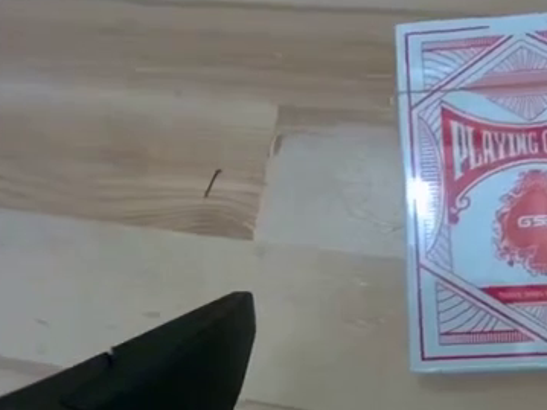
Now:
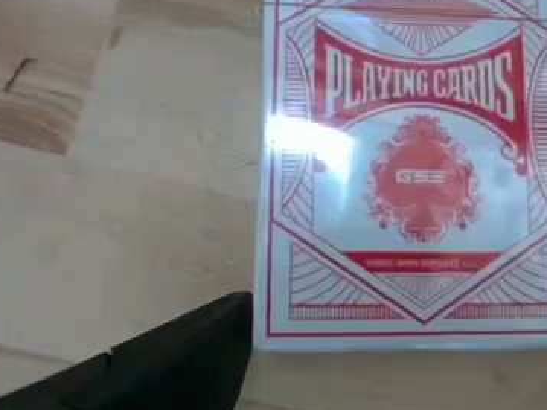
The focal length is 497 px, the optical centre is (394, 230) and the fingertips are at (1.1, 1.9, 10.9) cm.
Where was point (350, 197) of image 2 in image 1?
[481, 242]
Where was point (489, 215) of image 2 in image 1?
out of view
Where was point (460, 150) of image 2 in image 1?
out of view
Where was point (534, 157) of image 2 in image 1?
out of view
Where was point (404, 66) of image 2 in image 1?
[516, 130]
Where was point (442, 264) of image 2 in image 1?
out of view
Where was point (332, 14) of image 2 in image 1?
[454, 95]
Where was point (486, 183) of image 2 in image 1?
out of view
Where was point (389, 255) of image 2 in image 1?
[518, 288]
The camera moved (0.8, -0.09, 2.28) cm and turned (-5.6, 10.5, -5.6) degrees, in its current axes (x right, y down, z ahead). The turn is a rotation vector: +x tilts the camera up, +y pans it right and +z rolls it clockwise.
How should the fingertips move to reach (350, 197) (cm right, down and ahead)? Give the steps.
Same point in image 1: (481, 242)
Lens distortion: small
Corrected for the turn = (481, 242) rotated by (5.6, -10.5, 5.6) degrees = (390, 197)
Disparity in x = 390 − 350 = 40 px
Pixels from centre = 390 − 394 = -4 px
Depth = (focal length × move right − pixels from centre × move ahead) ÷ disparity = (497 × 0.8 − (-4) × 2.28) ÷ 40 = (397.6 − (-9.12)) ÷ 40 = 406.72 ÷ 40 = 10.2 cm
Right of the camera = (x − centre x) × depth ÷ focal length = (350 − 394) × 10.2 ÷ 497 = -0.9 cm
Down from the camera = (y − centre y) × depth ÷ focal length = (197 − 230) × 10.2 ÷ 497 = -0.7 cm
From the fingertips = (right, down, depth) − fingertips = (-0.9, -0.7, 10.2) − (1.1, 1.9, 10.9) = (-2.0, -2.6, -0.7) cm
Would closing now pinch that exact spot? no
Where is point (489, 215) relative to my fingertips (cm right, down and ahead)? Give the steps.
Same point in image 1: out of view, so can't triangulate
Depth by eye ≈ 10.0 cm
Right of the camera = (x − centre x) × depth ÷ focal length = (489 − 394) × 10.0 ÷ 497 = 1.9 cm
Down from the camera = (y − centre y) × depth ÷ focal length = (215 − 230) × 10.0 ÷ 497 = -0.3 cm
From the fingertips = (right, down, depth) − fingertips = (1.9, -0.3, 10.0) − (1.1, 1.9, 10.9) = (0.8, -2.2, -0.9) cm
Would closing now pinch that exact spot? no
